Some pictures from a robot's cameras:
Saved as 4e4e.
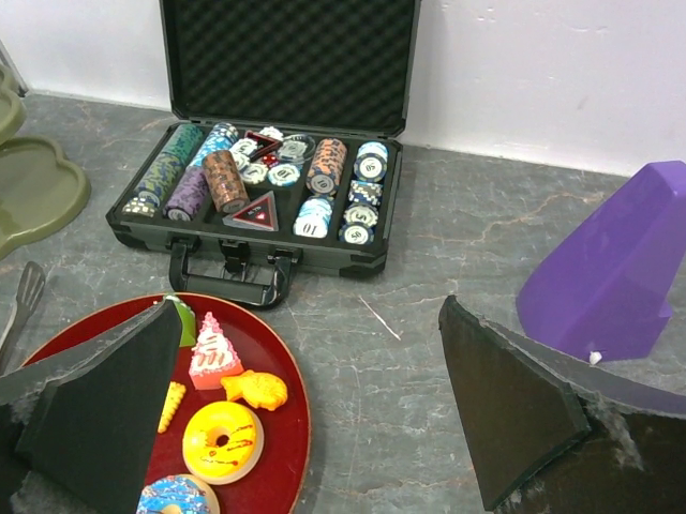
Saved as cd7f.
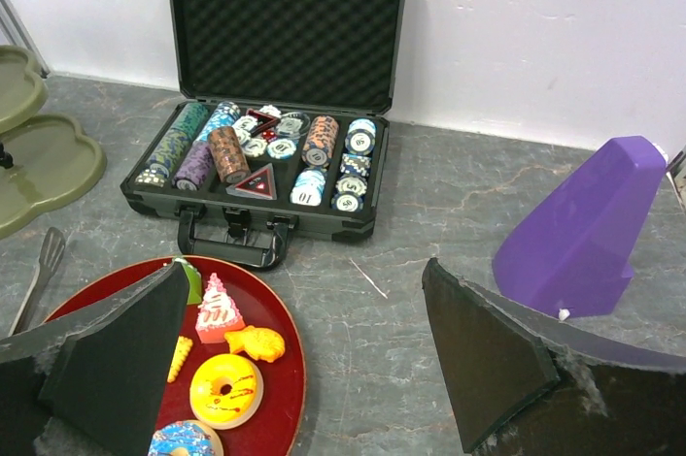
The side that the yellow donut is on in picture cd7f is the left.
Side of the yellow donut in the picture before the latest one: left.
